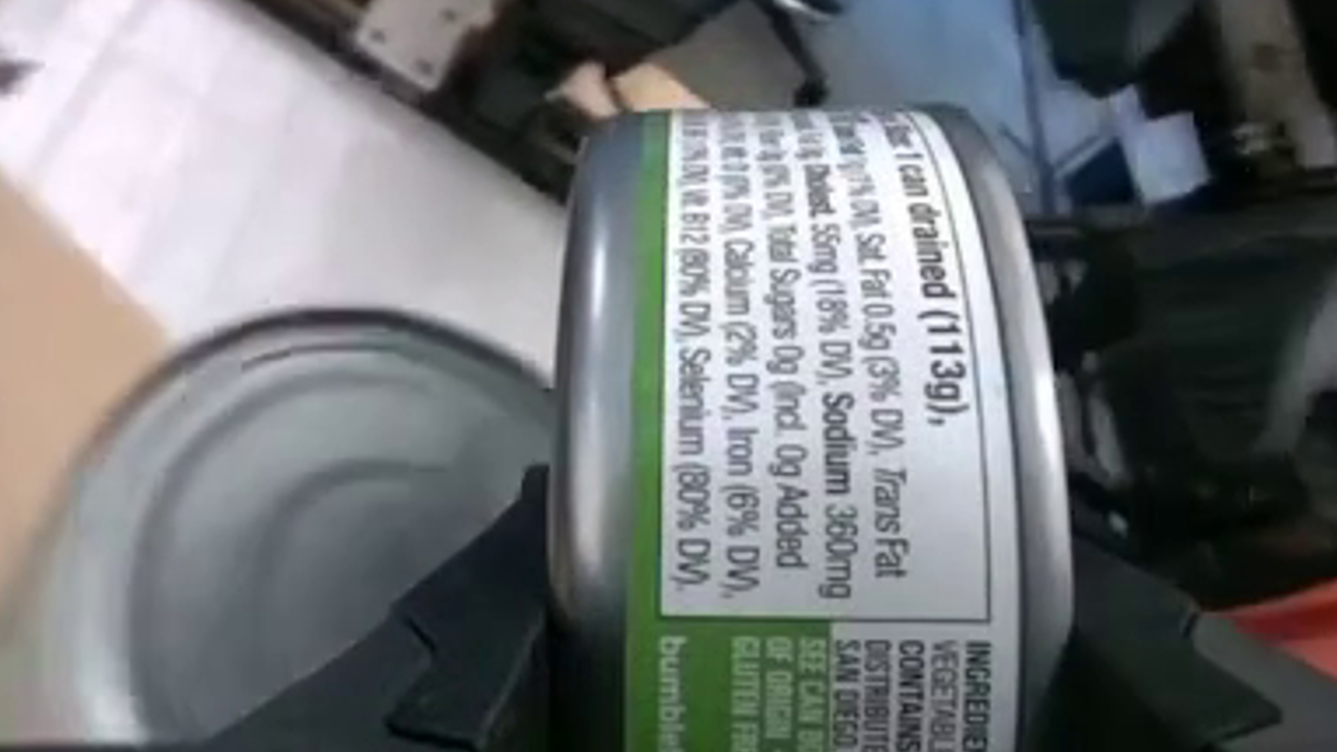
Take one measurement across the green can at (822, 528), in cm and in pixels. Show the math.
Physical size ≈ 3.5 cm
Edges: (554, 528), (1065, 528)
Size in the image = 1065 - 554 = 511 px
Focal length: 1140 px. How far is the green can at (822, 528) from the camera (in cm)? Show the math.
Distance from the camera = focal length · physical size / size in the image = 1140 · 3.5 / 511 = 7.8 cm
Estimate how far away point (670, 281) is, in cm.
8.5
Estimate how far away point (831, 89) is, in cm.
262.1
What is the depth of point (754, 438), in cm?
7.9
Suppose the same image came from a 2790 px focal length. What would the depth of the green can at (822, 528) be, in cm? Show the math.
Distance from the camera = focal length · physical size / size in the image = 2790 · 3.5 / 511 = 19.1 cm
